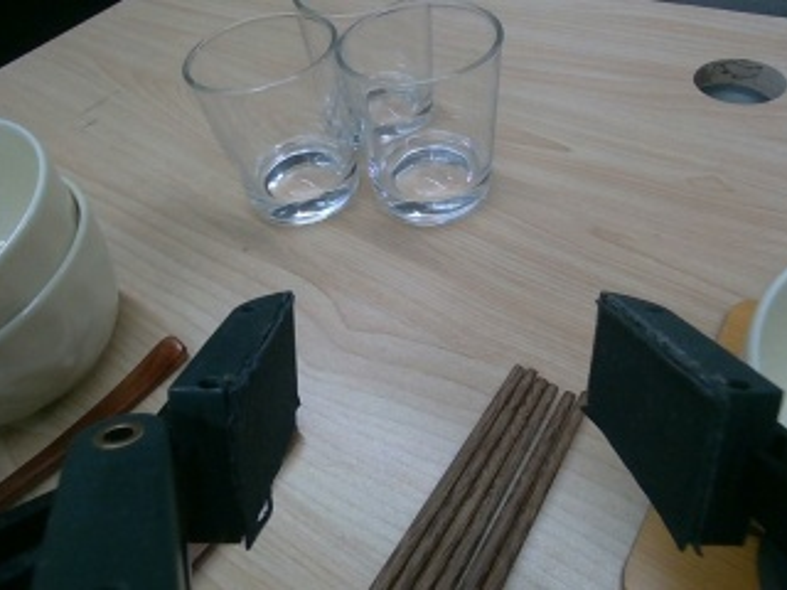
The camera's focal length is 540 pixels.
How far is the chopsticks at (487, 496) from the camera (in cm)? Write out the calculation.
Real size ~ 3.3 cm
Edge pixels: (447, 471), (530, 524)
Size in pixels = sqrt((530 - 447)**2 + (524 - 471)**2) = 98 px
Depth = focal length * real size / size in pixels = 540 * 3.3 / 98 = 18.2 cm
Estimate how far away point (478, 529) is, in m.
0.18
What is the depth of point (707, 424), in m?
0.07
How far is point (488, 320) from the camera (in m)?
0.24
